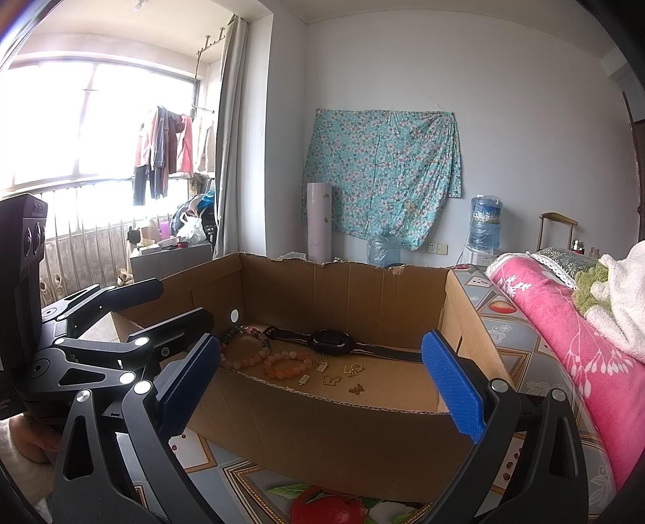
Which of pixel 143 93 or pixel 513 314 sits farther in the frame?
pixel 143 93

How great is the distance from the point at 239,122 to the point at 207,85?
1663mm

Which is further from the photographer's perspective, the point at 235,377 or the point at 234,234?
the point at 234,234

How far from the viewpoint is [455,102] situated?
1.480 metres

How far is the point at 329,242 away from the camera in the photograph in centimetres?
213.2

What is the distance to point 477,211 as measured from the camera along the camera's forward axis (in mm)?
1509

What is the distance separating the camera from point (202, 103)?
2.404 meters

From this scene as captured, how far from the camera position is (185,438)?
0.159 metres

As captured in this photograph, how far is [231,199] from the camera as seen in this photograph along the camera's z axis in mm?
1771

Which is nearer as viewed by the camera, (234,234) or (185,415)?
(185,415)

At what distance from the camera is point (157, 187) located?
1.663m

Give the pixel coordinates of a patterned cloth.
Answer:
(250, 480)

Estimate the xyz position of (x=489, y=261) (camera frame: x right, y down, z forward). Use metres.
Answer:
(1.234, -0.058, 1.508)

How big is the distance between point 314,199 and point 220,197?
0.760m

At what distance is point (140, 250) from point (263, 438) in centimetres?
153.2

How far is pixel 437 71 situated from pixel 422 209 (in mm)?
1300

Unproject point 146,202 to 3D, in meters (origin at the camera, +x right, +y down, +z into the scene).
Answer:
(-1.778, -0.694, 2.028)

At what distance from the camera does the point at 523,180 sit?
138.8 cm
